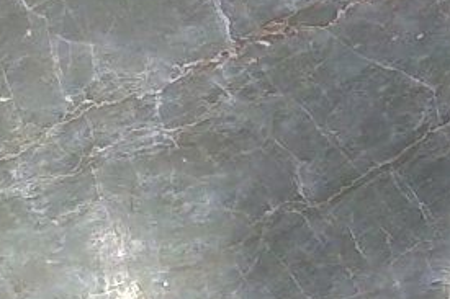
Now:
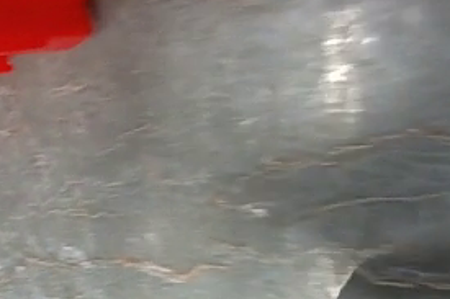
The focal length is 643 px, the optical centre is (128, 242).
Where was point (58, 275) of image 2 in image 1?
out of view
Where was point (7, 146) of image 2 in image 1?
out of view
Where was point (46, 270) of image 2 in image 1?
out of view
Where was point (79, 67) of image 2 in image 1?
out of view
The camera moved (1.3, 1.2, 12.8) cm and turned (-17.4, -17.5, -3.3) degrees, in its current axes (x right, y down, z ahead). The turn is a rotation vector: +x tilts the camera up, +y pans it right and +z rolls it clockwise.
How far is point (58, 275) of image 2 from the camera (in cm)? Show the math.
Match in image 1: out of view, so can't triangulate
Depth ≈ 21.9 cm
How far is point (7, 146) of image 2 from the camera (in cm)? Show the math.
Match in image 1: out of view, so can't triangulate
Depth ≈ 21.5 cm
